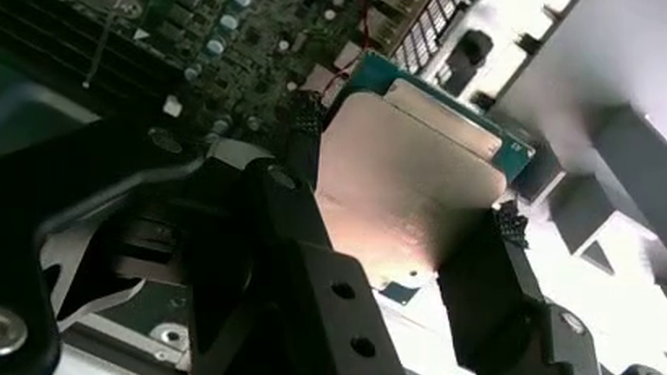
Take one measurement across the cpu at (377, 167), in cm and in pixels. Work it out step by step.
Physical size ≈ 4.1 cm
Endpoints: (323, 131), (469, 228)
Size in the image = √((469 - 323)² + (228 - 131)²) = 175 px
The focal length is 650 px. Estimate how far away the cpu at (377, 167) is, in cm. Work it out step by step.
Distance = focal length × physical size / size in the image = 650 × 4.1 / 175 = 15.2 cm
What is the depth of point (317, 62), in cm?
33.6
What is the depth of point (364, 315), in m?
0.083
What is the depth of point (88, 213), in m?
0.086
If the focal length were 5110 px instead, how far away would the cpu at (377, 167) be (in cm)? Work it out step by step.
Distance = focal length × physical size / size in the image = 5110 × 4.1 / 175 = 119.7 cm
